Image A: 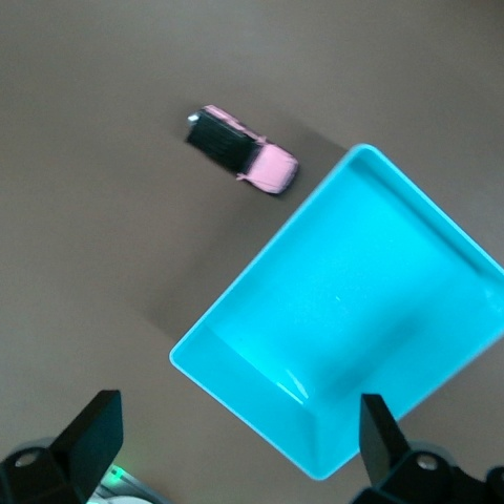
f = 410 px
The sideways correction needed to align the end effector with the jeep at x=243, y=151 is 18 mm left.
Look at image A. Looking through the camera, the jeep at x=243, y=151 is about 454 mm away.
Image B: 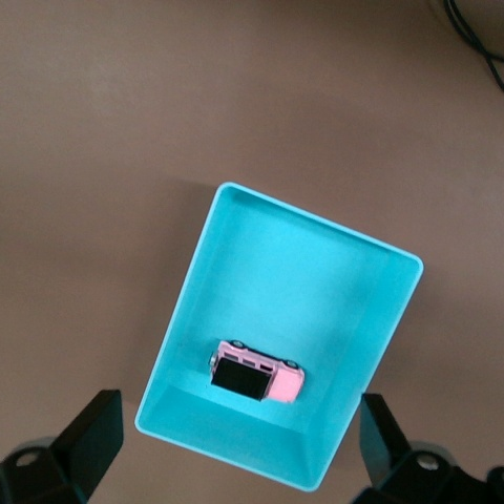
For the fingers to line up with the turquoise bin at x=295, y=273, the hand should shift 47 mm right.
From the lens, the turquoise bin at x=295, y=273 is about 545 mm away.
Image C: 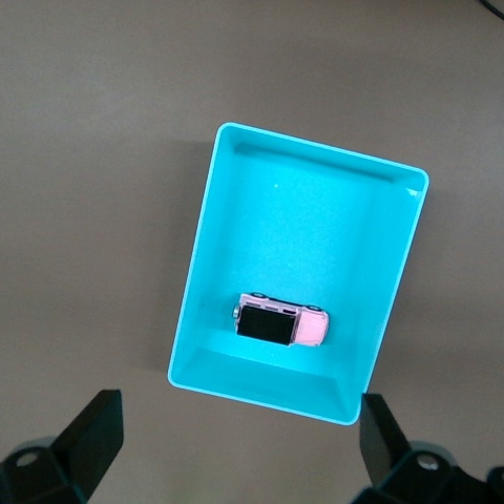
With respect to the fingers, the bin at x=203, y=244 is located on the left.
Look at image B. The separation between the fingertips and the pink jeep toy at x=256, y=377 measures 378 mm.
